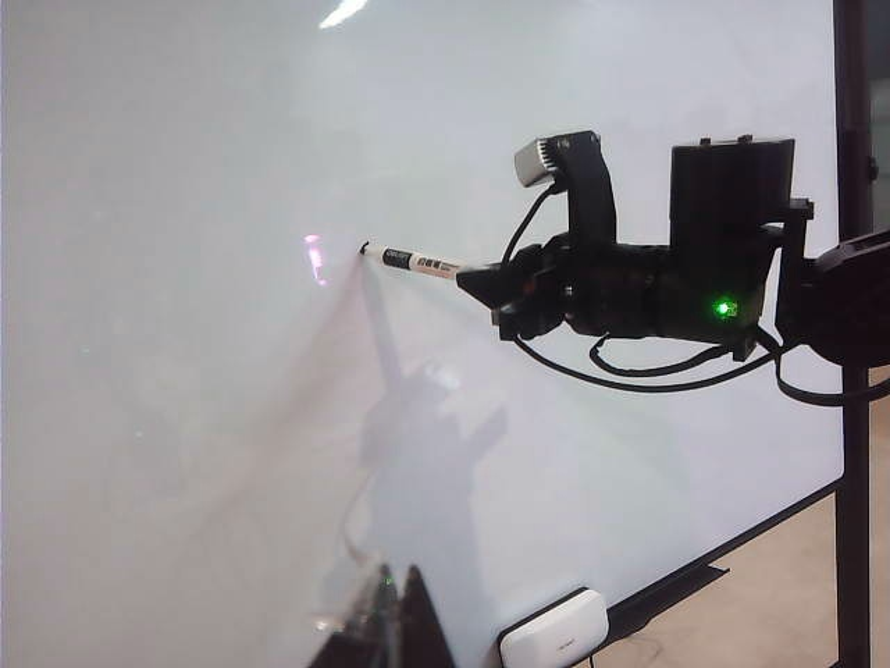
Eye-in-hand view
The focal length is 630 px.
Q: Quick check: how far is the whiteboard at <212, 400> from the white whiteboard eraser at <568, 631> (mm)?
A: approx 444 mm
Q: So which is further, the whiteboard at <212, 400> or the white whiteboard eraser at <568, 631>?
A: The white whiteboard eraser, it's more distant.
